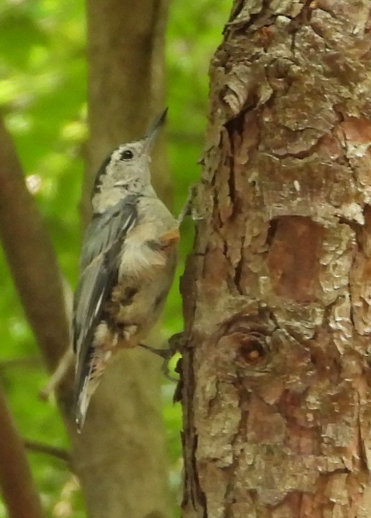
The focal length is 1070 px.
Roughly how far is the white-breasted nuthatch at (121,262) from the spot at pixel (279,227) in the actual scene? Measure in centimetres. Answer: 12.1 centimetres
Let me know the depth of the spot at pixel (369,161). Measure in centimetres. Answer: 33.6 centimetres
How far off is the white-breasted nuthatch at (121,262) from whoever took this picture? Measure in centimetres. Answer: 44.2 centimetres
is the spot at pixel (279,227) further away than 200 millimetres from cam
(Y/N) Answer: Y
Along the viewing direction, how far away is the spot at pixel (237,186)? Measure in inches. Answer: 13.6 inches
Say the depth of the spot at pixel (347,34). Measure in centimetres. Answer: 34.0 centimetres
